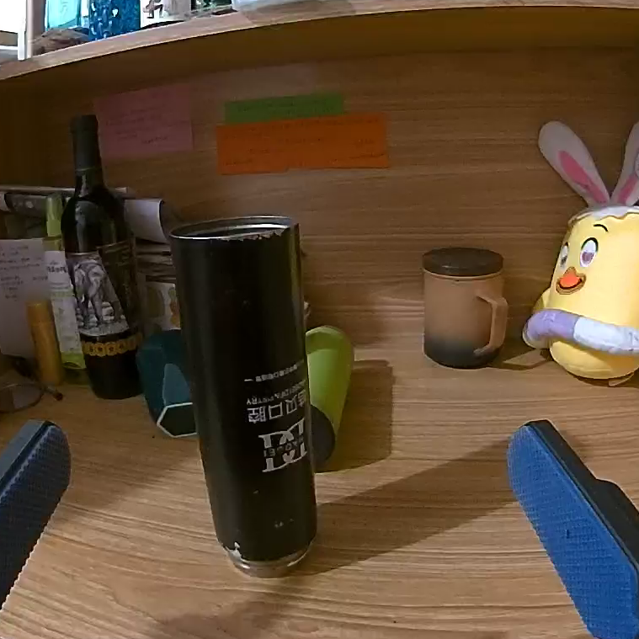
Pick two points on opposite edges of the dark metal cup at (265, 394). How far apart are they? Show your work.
True span ≈ 5.7 cm
Opposite edges: (194, 403), (307, 390)
Apparent span = √((307 - 194)² + (403 - 390)²) = 114 px
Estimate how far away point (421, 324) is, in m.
0.622
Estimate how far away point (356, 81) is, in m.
0.563
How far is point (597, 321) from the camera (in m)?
0.405
